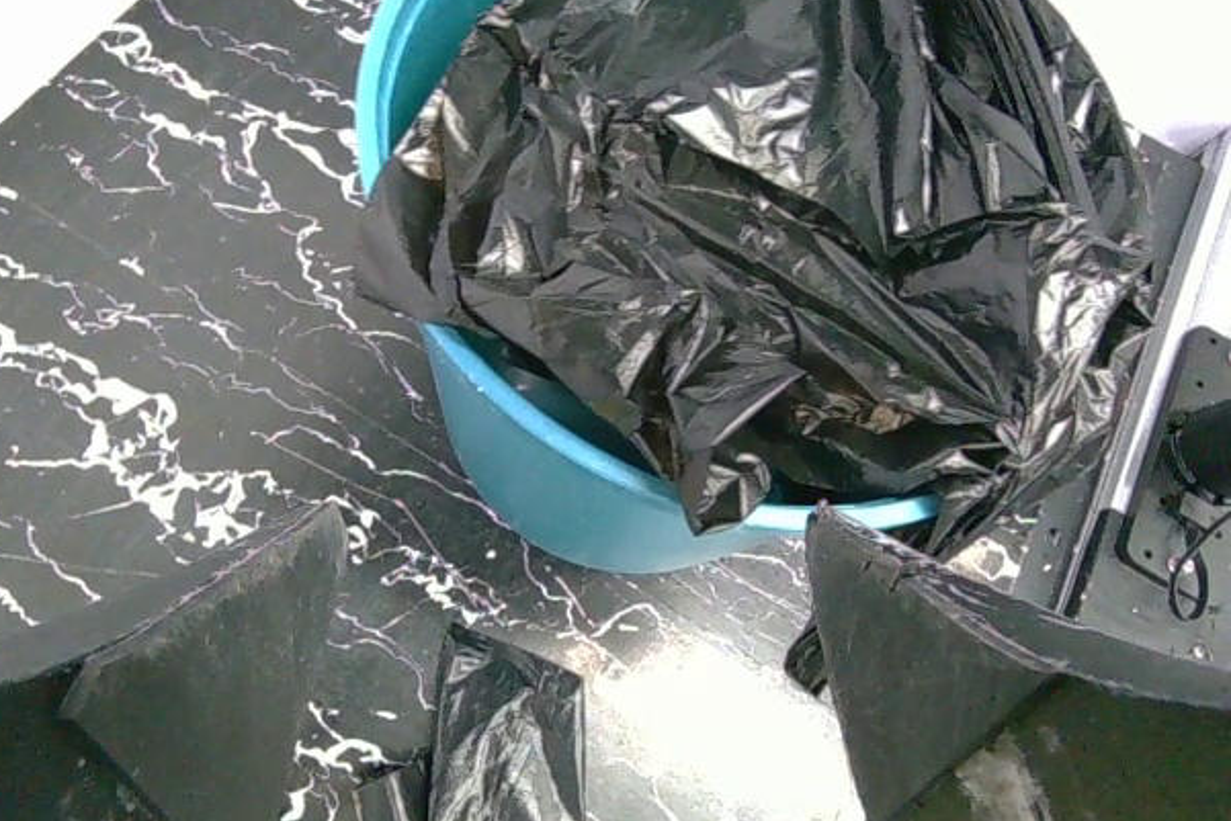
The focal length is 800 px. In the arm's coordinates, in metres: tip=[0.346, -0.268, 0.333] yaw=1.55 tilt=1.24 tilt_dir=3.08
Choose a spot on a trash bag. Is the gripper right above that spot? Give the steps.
Trash bag: at (795, 189)
Going straight down, the gripper lands at: (500, 662)
Gap right in the image ≈ 0.076 m
Gap up in the image ≈ 0.126 m
Image right, in the arm's axes = (cos(yaw), sin(yaw)) = (cos(1.55), sin(1.55)) = (0.021, 1.000)
Image up, in the arm's axes = (-sin(yaw), cos(yaw)) = (-1.000, 0.021)
Move = gap right × image right + gap up × image up = 0.076 × (0.021, 1.000) + 0.126 × (-1.000, 0.021) = (-0.124, 0.079) m
Target = tip + move = (0.346, -0.268) + (-0.124, 0.079) = (0.222, -0.189) m
Length of the move = √((-0.124)² + 0.079²) = 0.147 m
Lined up (within 0.02 m)? 0.147 ≥ 0.02, so no
